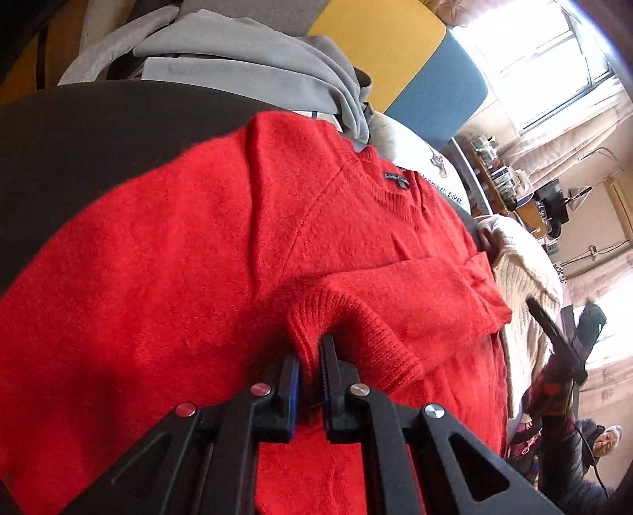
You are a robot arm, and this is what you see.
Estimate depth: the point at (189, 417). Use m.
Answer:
0.06
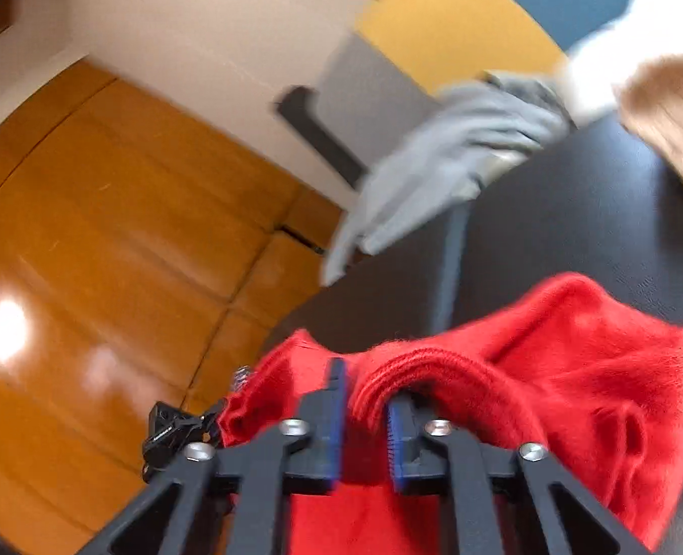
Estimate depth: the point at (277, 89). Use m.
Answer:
1.16
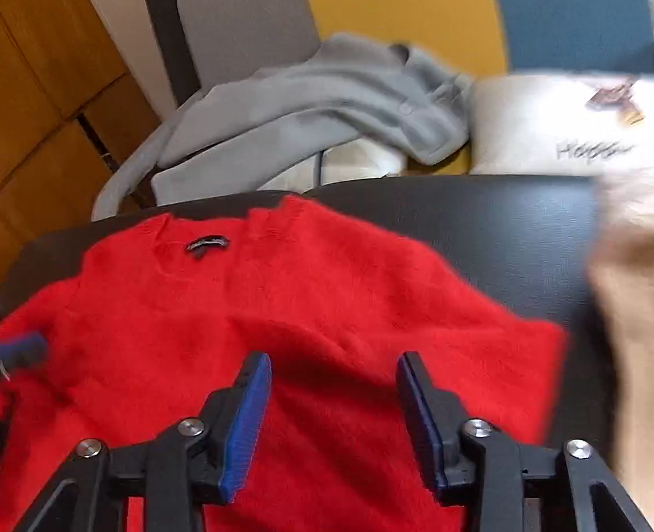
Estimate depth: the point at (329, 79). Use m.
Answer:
0.54
